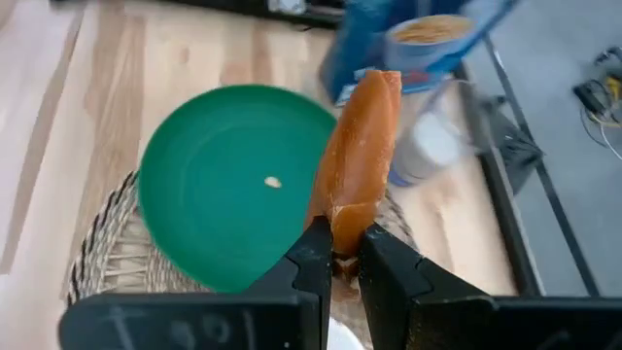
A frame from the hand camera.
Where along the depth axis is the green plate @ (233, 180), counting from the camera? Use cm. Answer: approx. 37.9 centimeters
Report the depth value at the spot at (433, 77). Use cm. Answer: approx. 50.5 centimeters
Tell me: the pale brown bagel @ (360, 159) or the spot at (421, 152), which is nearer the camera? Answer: the pale brown bagel @ (360, 159)
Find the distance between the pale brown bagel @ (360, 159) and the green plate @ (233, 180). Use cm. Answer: approx. 30.4 centimeters
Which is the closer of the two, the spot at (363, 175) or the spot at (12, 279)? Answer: the spot at (363, 175)
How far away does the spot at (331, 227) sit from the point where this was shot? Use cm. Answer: approx. 9.5 centimeters
